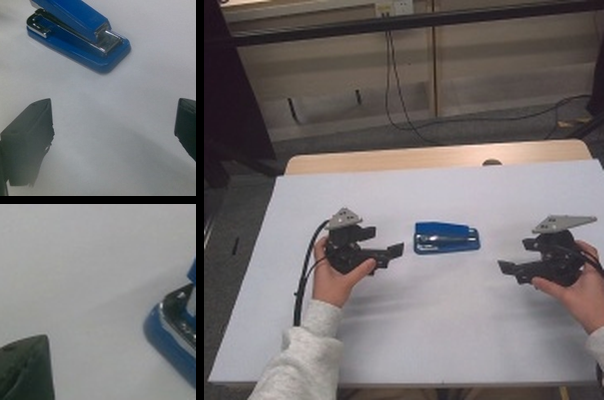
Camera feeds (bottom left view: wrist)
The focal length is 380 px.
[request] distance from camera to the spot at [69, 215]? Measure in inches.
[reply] 10.2in
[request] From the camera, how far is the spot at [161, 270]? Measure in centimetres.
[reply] 23.1cm
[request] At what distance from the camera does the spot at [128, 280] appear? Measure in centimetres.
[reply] 22.1cm
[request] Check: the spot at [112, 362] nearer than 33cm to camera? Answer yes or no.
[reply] yes
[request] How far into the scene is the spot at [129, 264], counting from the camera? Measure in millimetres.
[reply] 232mm
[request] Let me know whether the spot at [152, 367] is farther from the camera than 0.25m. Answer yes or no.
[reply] no
